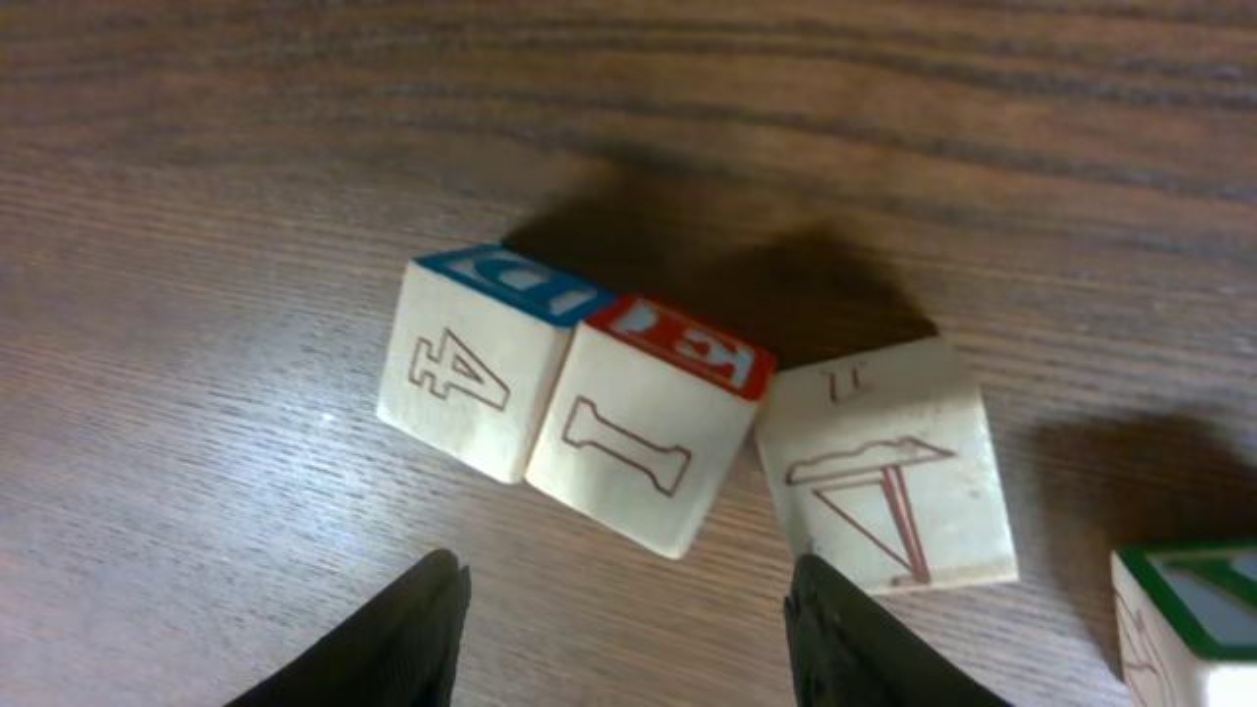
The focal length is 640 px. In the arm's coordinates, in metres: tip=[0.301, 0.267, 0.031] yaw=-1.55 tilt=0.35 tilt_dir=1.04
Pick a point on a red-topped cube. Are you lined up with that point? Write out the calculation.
Red-topped cube: pixel (645, 425)
Where the gripper would land: (639, 551)
Offset right in the image ≈ 0.000 m
Offset up in the image ≈ 0.022 m
Image right, in the arm's axes = (cos(yaw), sin(yaw)) = (cos(-1.55), sin(-1.55)) = (0.021, -1.000)
Image up, in the arm's axes = (-sin(yaw), cos(yaw)) = (1.000, 0.021)
Move = offset right × image right + offset up × image up = 0.000 × (0.021, -1.000) + 0.022 × (1.000, 0.021) = (0.022, 0.000) m
Goal = tip + move = (0.301, 0.267) + (0.022, 0.000) = (0.323, 0.267) m
Length of the move = √(0.022² + 0.000²) = 0.022 m
Lined up (within 0.02 m)? 0.022 ≥ 0.02, so no
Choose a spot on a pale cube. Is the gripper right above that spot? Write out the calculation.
Pale cube: pixel (894, 472)
Where the gripper would land: (639, 551)
Offset right in the image ≈ 0.036 m
Offset up in the image ≈ 0.019 m
Image right, in the arm's axes = (cos(yaw), sin(yaw)) = (cos(-1.55), sin(-1.55)) = (0.021, -1.000)
Image up, in the arm's axes = (-sin(yaw), cos(yaw)) = (1.000, 0.021)
Move = offset right × image right + offset up × image up = 0.036 × (0.021, -1.000) + 0.019 × (1.000, 0.021) = (0.020, -0.036) m
Goal = tip + move = (0.301, 0.267) + (0.020, -0.036) = (0.321, 0.231) m
Length of the move = √(0.020² + (-0.036)²) = 0.041 m
Lined up (within 0.02 m)? 0.041 ≥ 0.02, so no
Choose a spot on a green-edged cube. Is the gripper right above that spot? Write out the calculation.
Green-edged cube: pixel (1189, 619)
Where the gripper would land: (639, 551)
Offset right in the image ≈ 0.079 m
Offset up in the image ≈ -0.003 m
Image right, in the arm's axes = (cos(yaw), sin(yaw)) = (cos(-1.55), sin(-1.55)) = (0.021, -1.000)
Image up, in the arm's axes = (-sin(yaw), cos(yaw)) = (1.000, 0.021)
Move = offset right × image right + offset up × image up = 0.079 × (0.021, -1.000) + (-0.003) × (1.000, 0.021) = (-0.001, -0.079) m
Goal = tip + move = (0.301, 0.267) + (-0.001, -0.079) = (0.300, 0.188) m
Length of the move = √((-0.001)² + (-0.079)²) = 0.079 m
Lined up (within 0.02 m)? 0.079 ≥ 0.02, so no
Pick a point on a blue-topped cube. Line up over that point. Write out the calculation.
Blue-topped cube: pixel (482, 364)
Where the gripper would land: (639, 551)
Offset right in the image ≈ -0.027 m
Offset up in the image ≈ 0.030 m
Image right, in the arm's axes = (cos(yaw), sin(yaw)) = (cos(-1.55), sin(-1.55)) = (0.021, -1.000)
Image up, in the arm's axes = (-sin(yaw), cos(yaw)) = (1.000, 0.021)
Move = offset right × image right + offset up × image up = -0.027 × (0.021, -1.000) + 0.030 × (1.000, 0.021) = (0.029, 0.028) m
Goal = tip + move = (0.301, 0.267) + (0.029, 0.028) = (0.330, 0.295) m
Length of the move = √(0.029² + 0.028²) = 0.040 m
Already lined up (within 0.02 m)? 0.040 ≥ 0.02, so no
